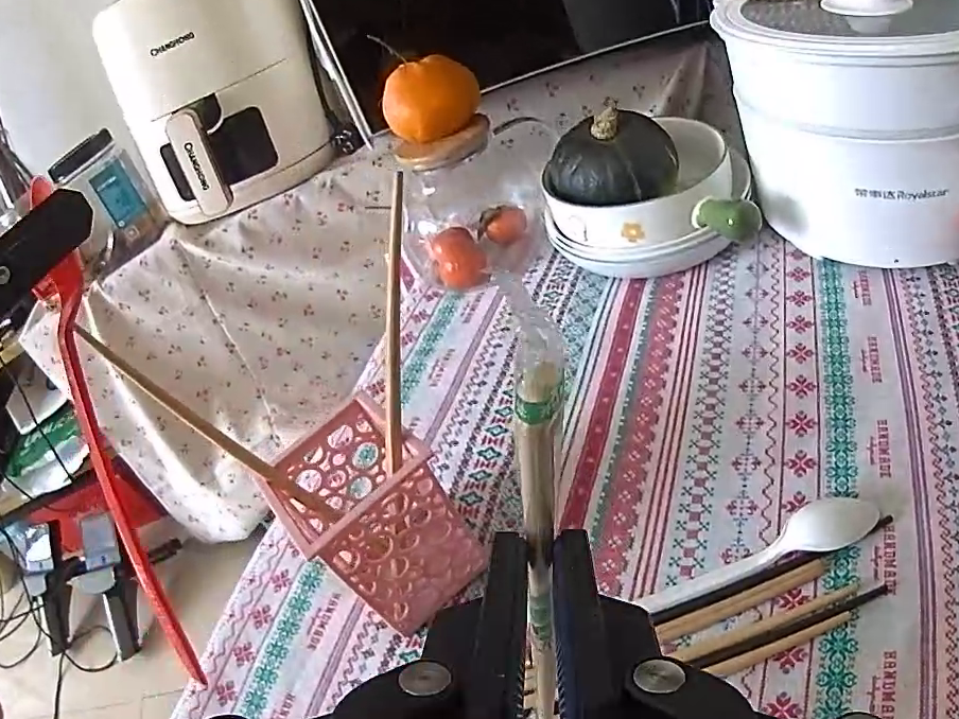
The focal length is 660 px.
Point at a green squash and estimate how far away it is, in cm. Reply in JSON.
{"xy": [614, 159], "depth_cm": 45.4}
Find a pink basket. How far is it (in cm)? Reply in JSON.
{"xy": [381, 530], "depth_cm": 29.5}
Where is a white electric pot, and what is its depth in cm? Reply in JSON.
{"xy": [869, 138], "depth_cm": 34.6}
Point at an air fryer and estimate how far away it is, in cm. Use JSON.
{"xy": [211, 117], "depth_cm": 57.7}
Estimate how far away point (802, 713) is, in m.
0.244
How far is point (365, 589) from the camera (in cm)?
30.3
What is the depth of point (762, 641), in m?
0.274
